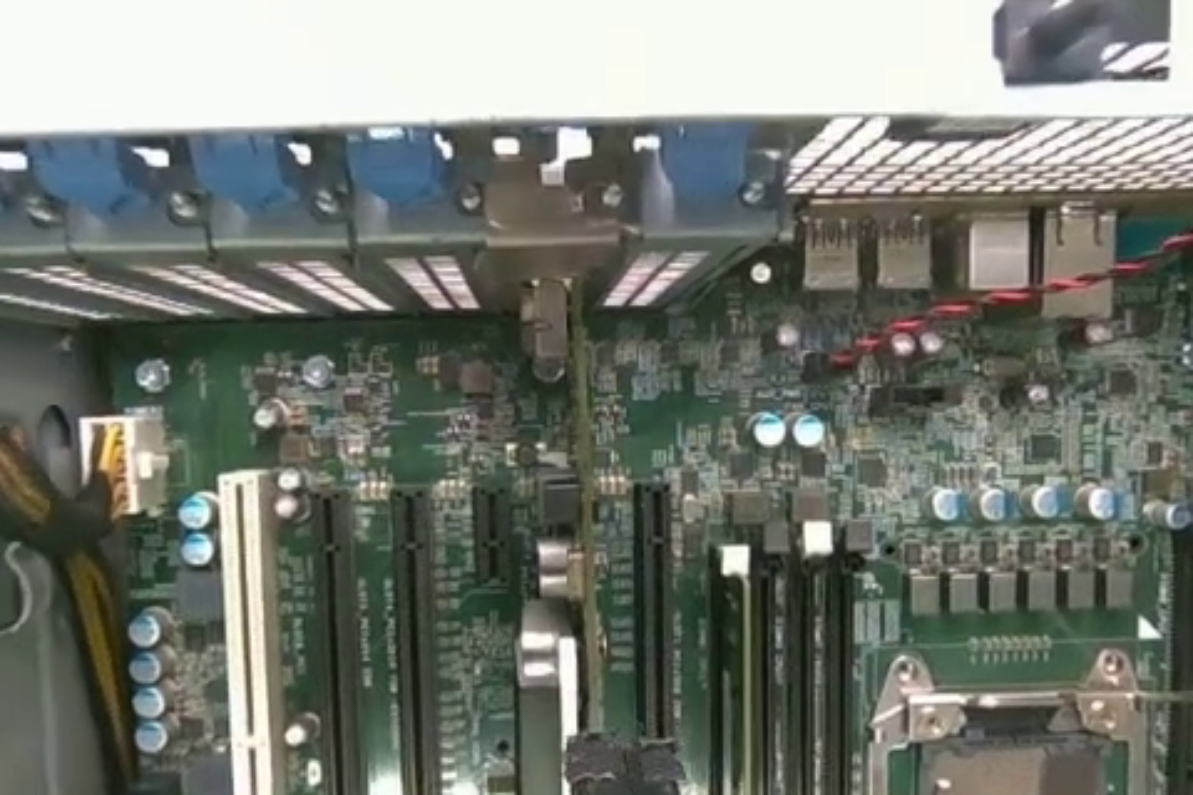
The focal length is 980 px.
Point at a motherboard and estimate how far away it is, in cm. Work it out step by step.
Position in the image: (868, 577)
Endpoints: (132, 610), (1173, 581)
Apparent span = √((1173 - 132)² + (610 - 581)²) = 1041 px
Real span ≈ 27.4 cm
Depth = focal length · real span / apparent span = 980 · 27.4 / 1041 = 25.8 cm
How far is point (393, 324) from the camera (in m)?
0.249
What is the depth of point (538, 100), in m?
0.099
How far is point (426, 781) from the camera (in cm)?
25.4
